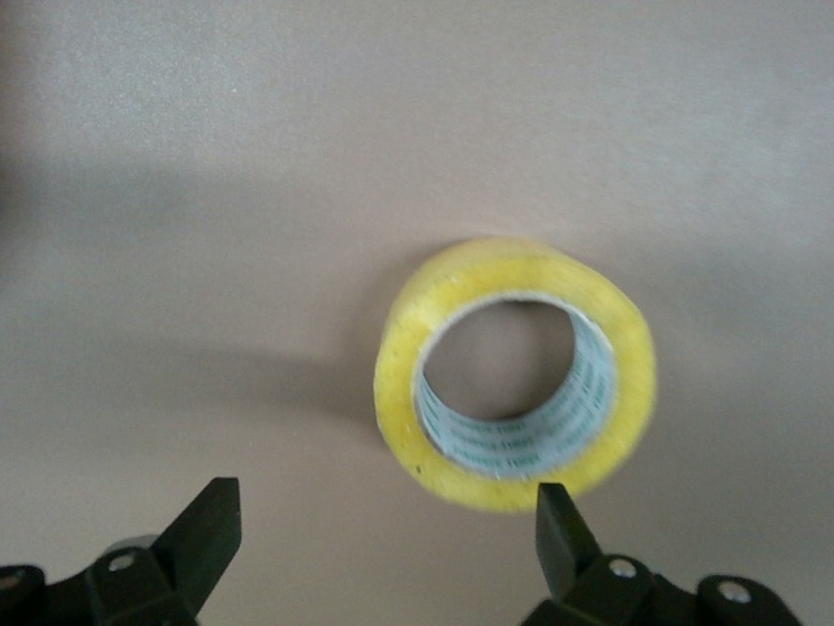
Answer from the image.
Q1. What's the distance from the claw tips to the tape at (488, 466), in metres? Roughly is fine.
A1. 0.06

